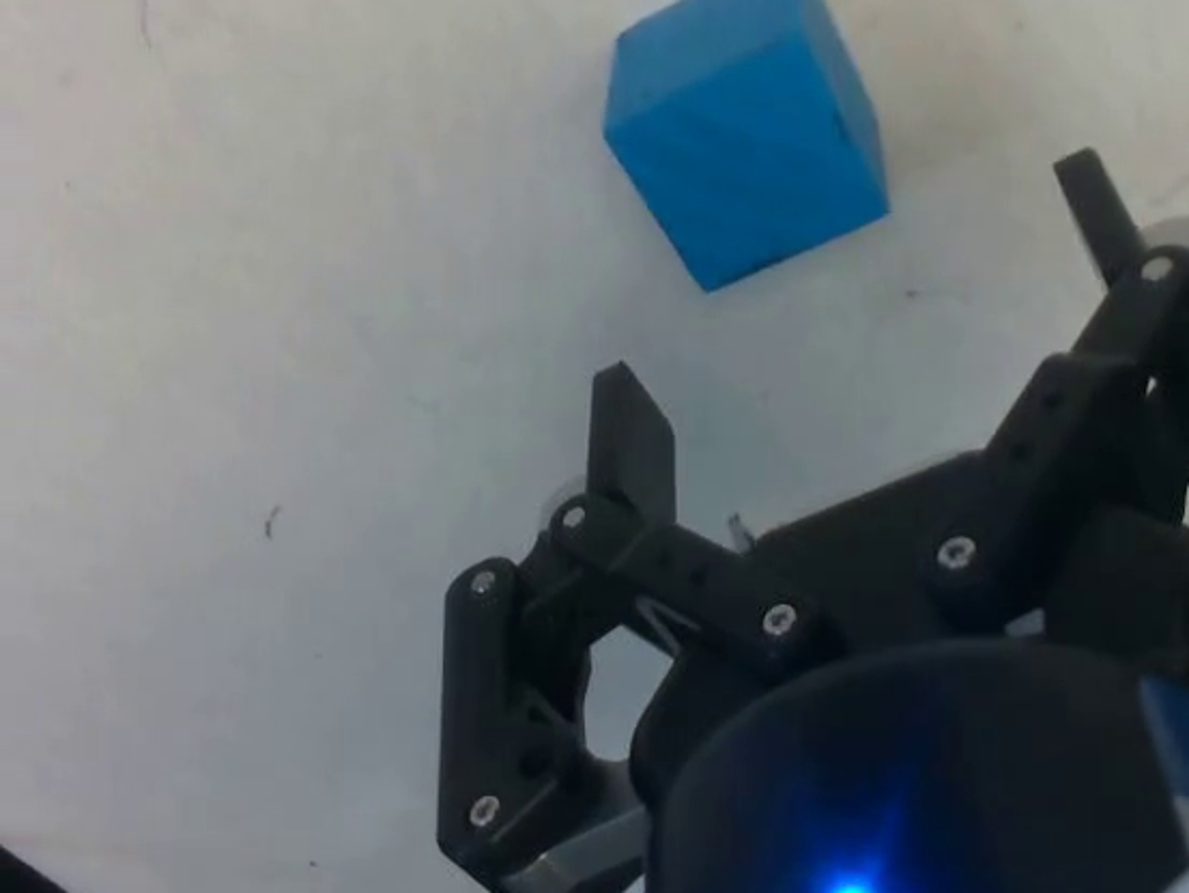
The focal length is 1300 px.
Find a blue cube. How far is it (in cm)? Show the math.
Position in the image: (742, 130)
Edges: (684, 1), (798, 252)
Size in the image = √((798 − 684)² + (252 − 1)²) = 276 px
Actual size ≈ 6.5 cm
Depth = focal length × actual size ÷ size in the image = 1300 × 6.5 ÷ 276 = 30.6 cm
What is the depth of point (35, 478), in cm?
42.7
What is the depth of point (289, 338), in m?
0.386
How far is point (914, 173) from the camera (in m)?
0.343
